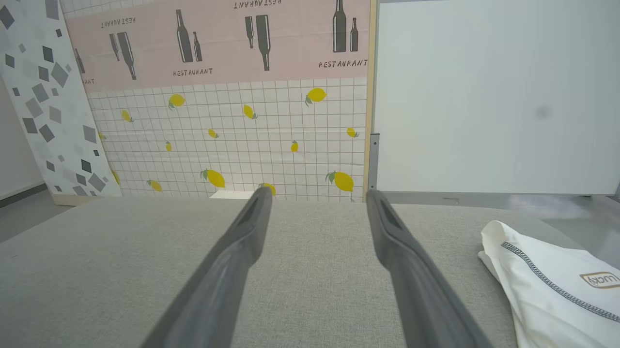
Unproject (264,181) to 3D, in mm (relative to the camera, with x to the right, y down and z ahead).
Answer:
(-206, 39, 1073)

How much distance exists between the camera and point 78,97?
1.06m

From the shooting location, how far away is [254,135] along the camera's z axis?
3.292ft

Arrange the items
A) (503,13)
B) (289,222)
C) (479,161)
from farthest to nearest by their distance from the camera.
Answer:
(479,161), (503,13), (289,222)

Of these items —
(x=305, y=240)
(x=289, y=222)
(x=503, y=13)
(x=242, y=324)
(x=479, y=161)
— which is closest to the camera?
(x=242, y=324)

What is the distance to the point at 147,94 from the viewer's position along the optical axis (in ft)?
3.31

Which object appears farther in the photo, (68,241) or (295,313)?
(68,241)

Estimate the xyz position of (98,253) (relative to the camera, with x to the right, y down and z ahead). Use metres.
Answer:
(-0.345, 0.130, 0.377)

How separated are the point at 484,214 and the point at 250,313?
17.80 inches

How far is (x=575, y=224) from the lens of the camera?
0.98 m

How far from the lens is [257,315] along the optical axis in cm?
26.4

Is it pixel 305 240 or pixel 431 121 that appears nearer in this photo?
pixel 305 240

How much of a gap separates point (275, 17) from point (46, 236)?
0.88 m

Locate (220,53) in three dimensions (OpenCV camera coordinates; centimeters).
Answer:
(-34.3, -46.0, 90.7)

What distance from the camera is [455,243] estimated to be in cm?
36.3

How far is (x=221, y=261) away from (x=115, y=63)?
1305 mm

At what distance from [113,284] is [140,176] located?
104.9 centimetres

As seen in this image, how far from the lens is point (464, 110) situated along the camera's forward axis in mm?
967

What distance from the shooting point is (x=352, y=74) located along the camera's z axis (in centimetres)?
86.3

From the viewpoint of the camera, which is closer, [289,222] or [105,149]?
[289,222]

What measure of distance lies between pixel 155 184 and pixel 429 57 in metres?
1.36

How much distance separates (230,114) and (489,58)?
3.387ft

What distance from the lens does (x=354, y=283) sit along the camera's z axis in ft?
0.97
